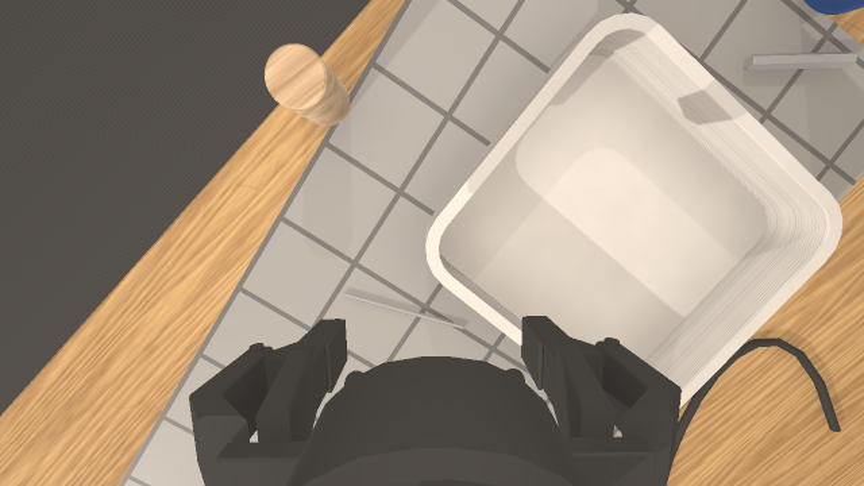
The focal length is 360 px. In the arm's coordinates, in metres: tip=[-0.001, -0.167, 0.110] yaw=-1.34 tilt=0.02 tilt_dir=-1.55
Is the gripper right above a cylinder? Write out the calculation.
Cylinder: at (305, 84)
Going straight down, the gripper lands at: (430, 280)
Offset right in the image ≈ -0.058 m
Offset up in the image ≈ 0.111 m
Image right, in the arm's axes = (cos(yaw), sin(yaw)) = (cos(-1.34), sin(-1.34)) = (0.229, -0.973)
Image up, in the arm's axes = (-sin(yaw), cos(yaw)) = (0.973, 0.229)
Move = offset right × image right + offset up × image up = -0.058 × (0.229, -0.973) + 0.111 × (0.973, 0.229) = (0.095, 0.082) m
Goal = tip + move = (-0.001, -0.167) + (0.095, 0.082) = (0.094, -0.085) m
Distance to move = √(0.095² + 0.082²) = 0.125 m
Lined up (within 0.02 m)? 0.125 ≥ 0.02, so no
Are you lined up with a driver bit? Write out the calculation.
Driver bit: at (404, 311)
Going straight down, the gripper lands at: (430, 280)
Offset right in the image ≈ -0.018 m
Offset up in the image ≈ -0.020 m
Image right, in the arm's axes = (cos(yaw), sin(yaw)) = (cos(-1.34), sin(-1.34)) = (0.229, -0.973)
Image up, in the arm's axes = (-sin(yaw), cos(yaw)) = (0.973, 0.229)
Move = offset right × image right + offset up × image up = -0.018 × (0.229, -0.973) + (-0.020) × (0.973, 0.229) = (-0.024, 0.013) m
Goal = tip + move = (-0.001, -0.167) + (-0.024, 0.013) = (-0.025, -0.154) m
Distance to move = √((-0.024)² + 0.013²) = 0.027 m
Lined up (within 0.02 m)? 0.027 ≥ 0.02, so no
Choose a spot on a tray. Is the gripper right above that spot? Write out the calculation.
Tray: at (635, 209)
Going straight down, the gripper lands at: (430, 280)
Offset right in the image ≈ 0.134 m
Offset up in the image ≈ 0.045 m
Image right, in the arm's axes = (cos(yaw), sin(yaw)) = (cos(-1.34), sin(-1.34)) = (0.229, -0.973)
Image up, in the arm's axes = (-sin(yaw), cos(yaw)) = (0.973, 0.229)
Move = offset right × image right + offset up × image up = 0.134 × (0.229, -0.973) + 0.045 × (0.973, 0.229) = (0.074, -0.120) m
Goal = tip + move = (-0.001, -0.167) + (0.074, -0.120) = (0.073, -0.287) m
Distance to move = √(0.074² + (-0.120)²) = 0.141 m
Lined up (within 0.02 m)? 0.141 ≥ 0.02, so no
